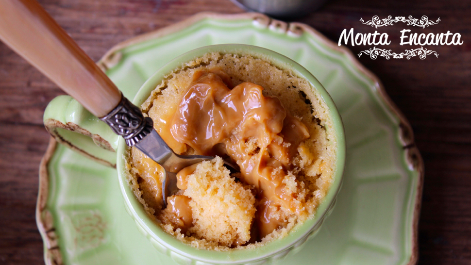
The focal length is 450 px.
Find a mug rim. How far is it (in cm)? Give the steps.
Position in the image: (235, 253)
Opposite edges: (184, 255), (293, 61)
Size in the image = sqrt((293 - 184)^2 + (255 - 61)^2) = 223 px
Real size ≈ 8.8 cm
Depth = focal length * real size / size in the image = 450 * 8.8 / 223 = 17.8 cm
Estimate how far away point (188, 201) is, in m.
0.181
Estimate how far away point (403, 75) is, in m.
0.269
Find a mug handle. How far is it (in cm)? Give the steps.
Position in the image: (81, 130)
Opposite edges: (48, 105), (115, 157)
Size in the image = sqrt((115 - 48)^2 + (157 - 105)^2) = 85 px
Real size ≈ 3.5 cm
Depth = focal length * real size / size in the image = 450 * 3.5 / 85 = 18.5 cm
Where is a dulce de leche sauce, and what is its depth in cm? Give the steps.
Position in the image: (239, 140)
Opposite edges: (193, 75), (295, 213)
Size in the image = sqrt((295 - 193)^2 + (213 - 75)^2) = 172 px
Real size ≈ 6.9 cm
Depth = focal length * real size / size in the image = 450 * 6.9 / 172 = 18.1 cm
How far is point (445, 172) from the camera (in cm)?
25.9
